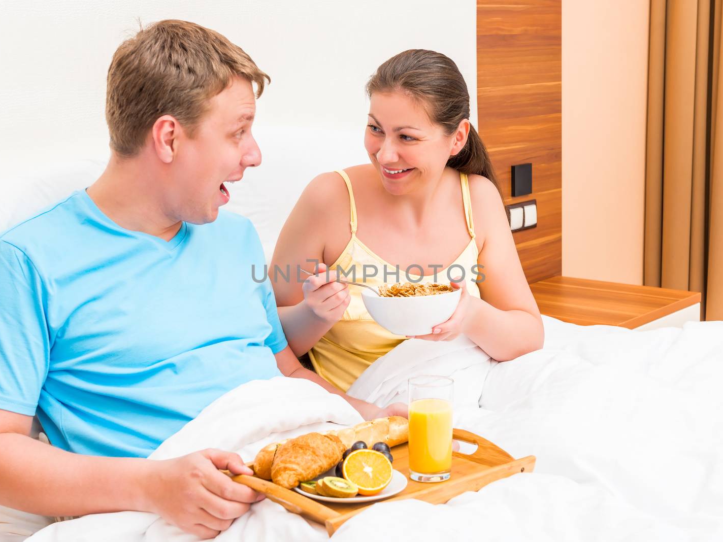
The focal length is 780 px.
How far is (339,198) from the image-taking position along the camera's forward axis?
176 centimetres

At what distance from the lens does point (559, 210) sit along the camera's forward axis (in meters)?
3.14

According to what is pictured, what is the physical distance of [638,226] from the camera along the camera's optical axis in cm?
381

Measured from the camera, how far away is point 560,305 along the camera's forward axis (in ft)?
8.37

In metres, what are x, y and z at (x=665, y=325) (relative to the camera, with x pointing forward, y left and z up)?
(2.50, -0.98, -0.17)

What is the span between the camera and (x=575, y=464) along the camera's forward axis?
1165 mm

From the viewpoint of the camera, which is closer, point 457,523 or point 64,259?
point 457,523

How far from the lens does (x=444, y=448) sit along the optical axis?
1.07 meters

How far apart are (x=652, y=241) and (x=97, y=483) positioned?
3.31 meters

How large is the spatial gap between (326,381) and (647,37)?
2814mm

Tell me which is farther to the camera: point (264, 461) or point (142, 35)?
point (142, 35)

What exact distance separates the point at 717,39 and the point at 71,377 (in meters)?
3.25

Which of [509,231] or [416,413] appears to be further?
[509,231]

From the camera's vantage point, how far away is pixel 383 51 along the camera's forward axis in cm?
232

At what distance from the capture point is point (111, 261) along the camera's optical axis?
1244 millimetres

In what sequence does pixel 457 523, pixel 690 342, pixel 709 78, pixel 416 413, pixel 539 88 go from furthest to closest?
pixel 709 78, pixel 539 88, pixel 690 342, pixel 416 413, pixel 457 523

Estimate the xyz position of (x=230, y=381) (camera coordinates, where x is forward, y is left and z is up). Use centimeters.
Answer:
(131, 22, -19)

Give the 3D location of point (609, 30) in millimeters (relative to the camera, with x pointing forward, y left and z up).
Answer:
(3380, -1080, 1047)

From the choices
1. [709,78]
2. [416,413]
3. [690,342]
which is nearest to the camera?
[416,413]

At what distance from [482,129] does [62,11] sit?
4.93ft

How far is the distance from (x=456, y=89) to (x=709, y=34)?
2.36 meters

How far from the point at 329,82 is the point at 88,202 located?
1.08m

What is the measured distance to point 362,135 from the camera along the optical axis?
2184 millimetres
